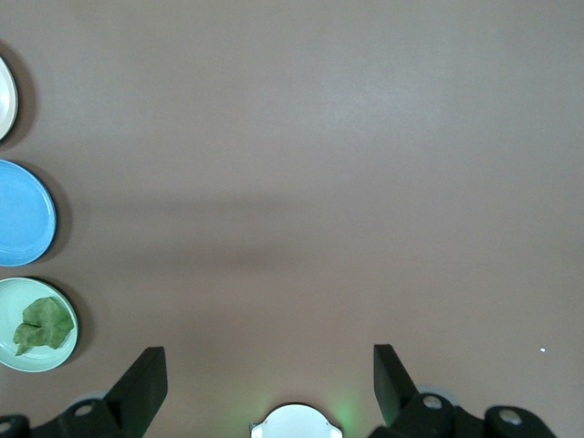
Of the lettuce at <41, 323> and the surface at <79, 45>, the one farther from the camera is the lettuce at <41, 323>.
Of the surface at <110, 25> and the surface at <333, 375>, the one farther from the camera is the surface at <333, 375>.
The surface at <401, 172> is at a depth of 61.2 cm.
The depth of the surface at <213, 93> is 59.3 cm.
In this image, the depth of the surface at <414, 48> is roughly 56.6 cm.
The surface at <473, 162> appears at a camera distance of 60.4 cm.
